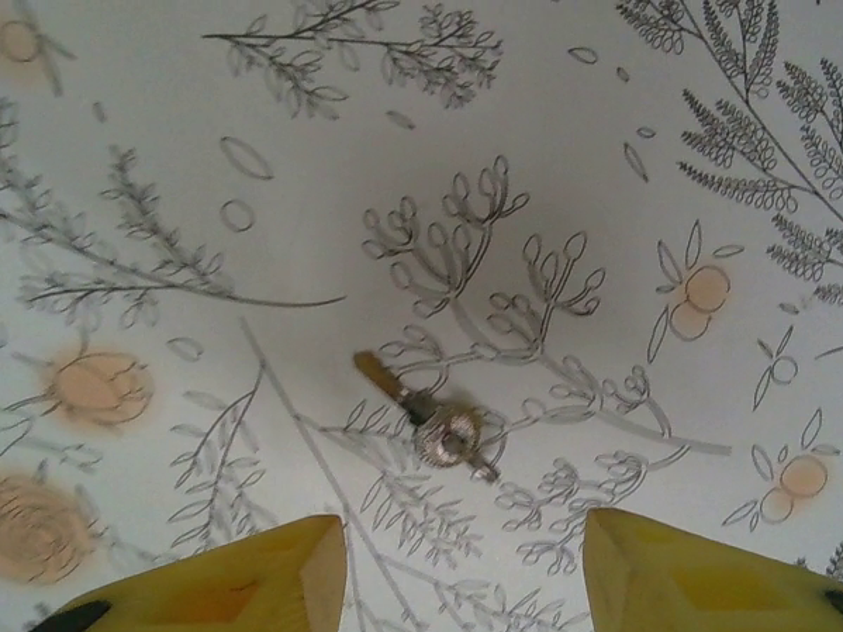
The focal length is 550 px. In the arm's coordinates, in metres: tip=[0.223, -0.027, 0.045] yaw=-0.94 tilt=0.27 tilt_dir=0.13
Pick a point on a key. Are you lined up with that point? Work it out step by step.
Key: pixel (429, 418)
Spot straight below the gripper: (445, 455)
Error right in the image ≈ -0.004 m
Error up in the image ≈ 0.009 m
Image right, in the arm's axes = (cos(yaw), sin(yaw)) = (cos(-0.94), sin(-0.94)) = (0.590, -0.808)
Image up, in the arm's axes = (-sin(yaw), cos(yaw)) = (0.808, 0.590)
Move = error right · image right + error up · image up = -0.004 · (0.590, -0.808) + 0.009 · (0.808, 0.590) = (0.005, 0.009) m
Target = tip + move = (0.223, -0.027) + (0.005, 0.009) = (0.228, -0.018) m
Length of the move = √(0.005² + 0.009²) = 0.010 m
Lined up (within 0.02 m)? 0.010 < 0.02, so yes
